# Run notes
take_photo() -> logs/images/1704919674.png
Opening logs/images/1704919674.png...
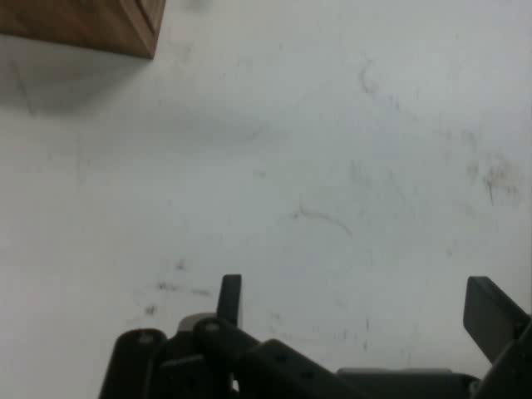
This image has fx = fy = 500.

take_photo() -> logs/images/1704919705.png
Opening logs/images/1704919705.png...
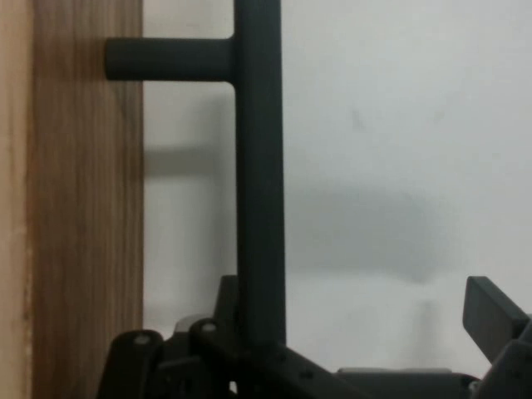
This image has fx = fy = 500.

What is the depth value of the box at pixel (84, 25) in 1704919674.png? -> Roughly 37.1 cm.
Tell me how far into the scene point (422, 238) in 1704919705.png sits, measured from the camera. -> 23.2 cm.
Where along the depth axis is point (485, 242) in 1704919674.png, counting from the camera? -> About 38.7 cm.
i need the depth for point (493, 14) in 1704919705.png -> Close to 22.9 cm.
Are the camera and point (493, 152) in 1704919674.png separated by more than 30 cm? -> Yep
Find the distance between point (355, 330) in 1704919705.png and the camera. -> About 23.3 cm.
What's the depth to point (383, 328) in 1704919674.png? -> I'd say 37.3 cm.
